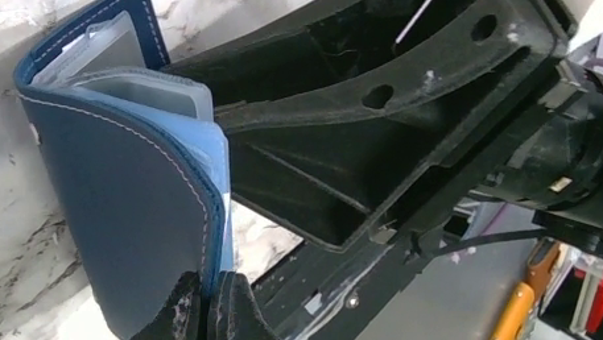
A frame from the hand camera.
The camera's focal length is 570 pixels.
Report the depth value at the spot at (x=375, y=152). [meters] 0.194 meters
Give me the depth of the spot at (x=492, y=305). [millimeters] 738 millimeters
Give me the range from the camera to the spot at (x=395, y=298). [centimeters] 48.3 centimeters
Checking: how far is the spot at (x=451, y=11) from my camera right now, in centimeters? 19.6 centimeters
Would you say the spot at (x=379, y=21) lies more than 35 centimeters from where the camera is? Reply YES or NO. NO
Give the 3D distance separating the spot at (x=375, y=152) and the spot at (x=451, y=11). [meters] 0.052 meters
